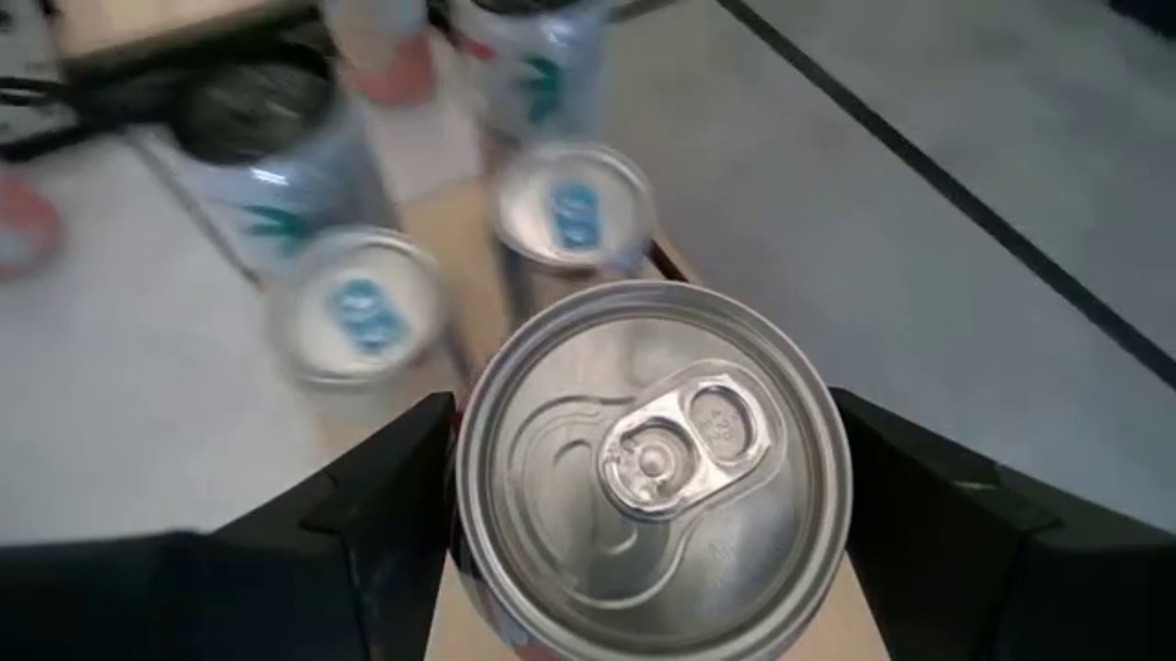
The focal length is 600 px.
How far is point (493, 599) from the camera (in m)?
0.08
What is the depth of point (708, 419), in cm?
8.6
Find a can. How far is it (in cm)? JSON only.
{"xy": [651, 480], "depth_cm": 8.2}
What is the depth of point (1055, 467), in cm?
117.6
